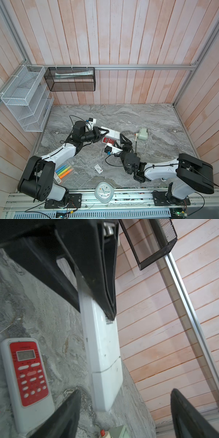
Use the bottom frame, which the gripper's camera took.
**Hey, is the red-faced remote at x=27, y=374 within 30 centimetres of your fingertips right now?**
Yes

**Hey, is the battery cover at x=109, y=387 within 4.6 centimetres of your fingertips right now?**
Yes

